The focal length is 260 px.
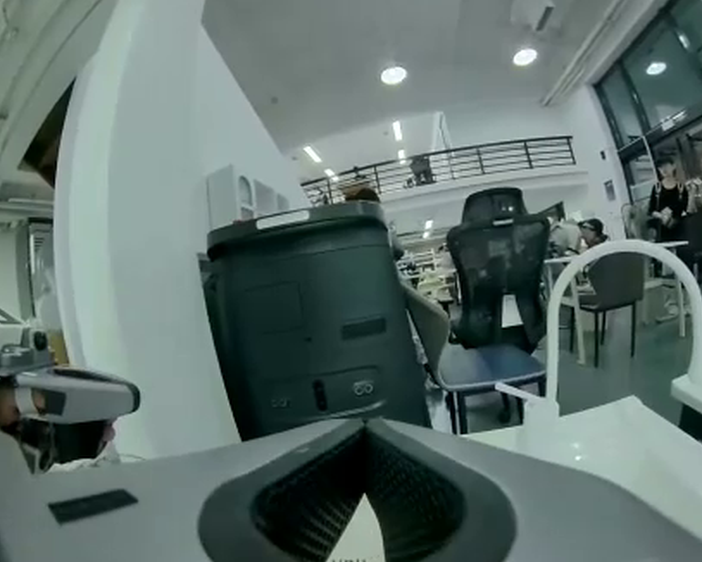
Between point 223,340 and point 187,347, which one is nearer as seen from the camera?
point 187,347

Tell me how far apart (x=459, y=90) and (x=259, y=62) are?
4181 millimetres

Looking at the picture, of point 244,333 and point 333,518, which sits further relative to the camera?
point 244,333

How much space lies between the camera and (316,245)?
66.1cm

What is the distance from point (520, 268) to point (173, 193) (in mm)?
1351

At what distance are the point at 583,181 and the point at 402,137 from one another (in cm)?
442.2

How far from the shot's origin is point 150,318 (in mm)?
469

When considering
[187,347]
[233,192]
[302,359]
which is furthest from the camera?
[233,192]

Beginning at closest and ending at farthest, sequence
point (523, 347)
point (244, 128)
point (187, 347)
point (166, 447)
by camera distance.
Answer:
point (166, 447) → point (187, 347) → point (523, 347) → point (244, 128)

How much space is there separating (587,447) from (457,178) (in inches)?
236.14

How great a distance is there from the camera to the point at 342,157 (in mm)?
5973

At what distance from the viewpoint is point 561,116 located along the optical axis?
4.699m

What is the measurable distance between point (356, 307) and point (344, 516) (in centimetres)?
58.2

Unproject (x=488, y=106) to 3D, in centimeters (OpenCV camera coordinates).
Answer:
(321.1, -423.5, 508.8)

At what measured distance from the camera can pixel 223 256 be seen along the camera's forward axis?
0.685 m

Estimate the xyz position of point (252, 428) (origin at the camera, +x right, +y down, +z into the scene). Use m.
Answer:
(-0.292, 0.426, 0.679)

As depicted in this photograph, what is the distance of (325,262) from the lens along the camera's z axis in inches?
26.09

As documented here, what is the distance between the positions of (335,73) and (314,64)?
441 millimetres

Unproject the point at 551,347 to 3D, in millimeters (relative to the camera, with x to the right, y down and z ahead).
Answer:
(288, 95, 309)

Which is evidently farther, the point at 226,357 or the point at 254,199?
the point at 254,199

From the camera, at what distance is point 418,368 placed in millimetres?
718

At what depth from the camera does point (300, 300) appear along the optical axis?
65.9 centimetres

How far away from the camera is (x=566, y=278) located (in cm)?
28.1
